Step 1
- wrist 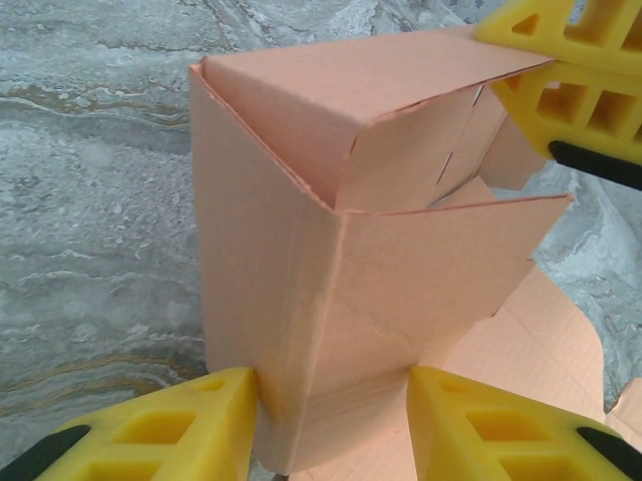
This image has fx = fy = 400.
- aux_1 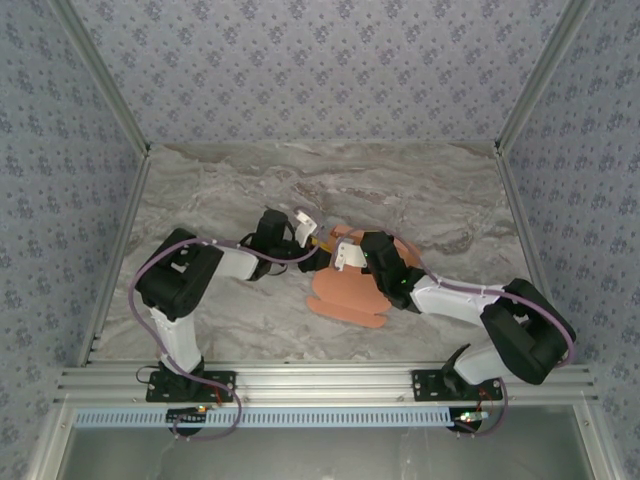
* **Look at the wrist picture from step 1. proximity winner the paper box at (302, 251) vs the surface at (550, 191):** the paper box at (302, 251)
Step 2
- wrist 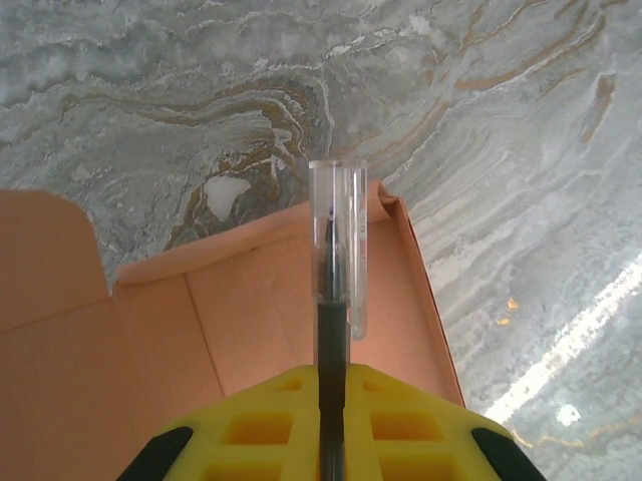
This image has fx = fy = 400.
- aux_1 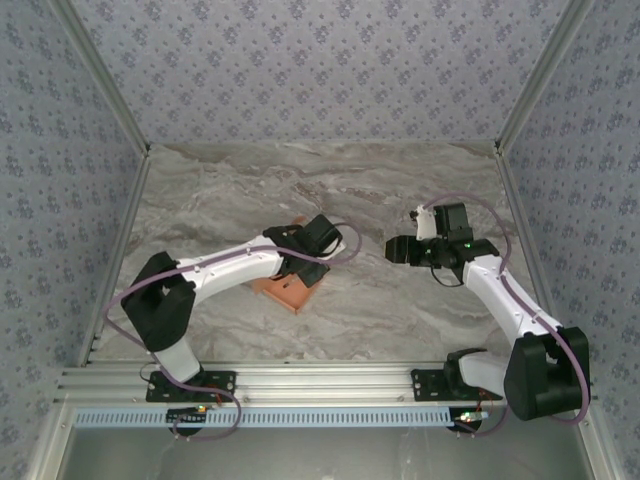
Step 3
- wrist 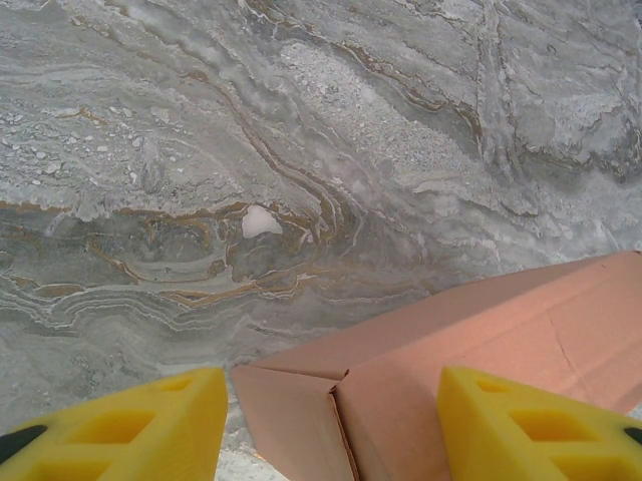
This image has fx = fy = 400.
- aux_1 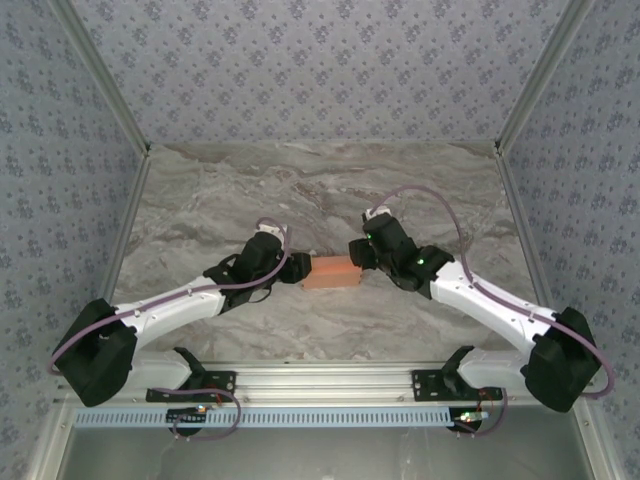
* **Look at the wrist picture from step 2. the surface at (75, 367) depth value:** 12 centimetres
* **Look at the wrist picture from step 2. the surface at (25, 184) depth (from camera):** 20 centimetres
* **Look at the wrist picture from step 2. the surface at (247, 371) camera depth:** 18 centimetres
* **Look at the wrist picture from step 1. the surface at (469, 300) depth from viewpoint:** 9 centimetres
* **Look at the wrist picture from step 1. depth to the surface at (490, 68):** 8 centimetres
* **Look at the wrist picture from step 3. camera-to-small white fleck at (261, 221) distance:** 21 centimetres
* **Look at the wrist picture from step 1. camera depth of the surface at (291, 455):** 10 centimetres
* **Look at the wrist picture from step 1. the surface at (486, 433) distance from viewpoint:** 7 centimetres
